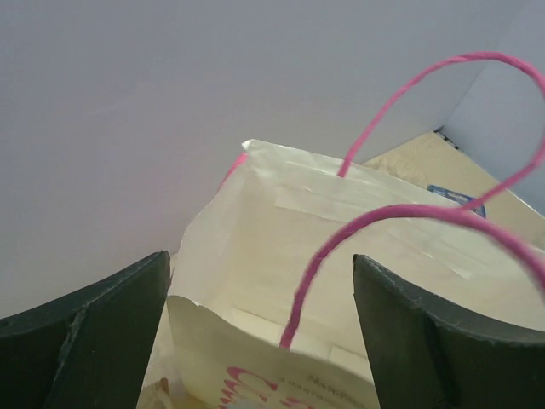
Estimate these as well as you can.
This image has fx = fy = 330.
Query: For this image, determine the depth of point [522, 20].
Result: It's about 561mm away.
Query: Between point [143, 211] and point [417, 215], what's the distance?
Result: Looks like 276mm.
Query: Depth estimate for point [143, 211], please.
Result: Approximately 360mm.
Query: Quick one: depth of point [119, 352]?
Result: Depth: 100mm.
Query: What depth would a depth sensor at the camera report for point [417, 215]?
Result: It's 223mm away.
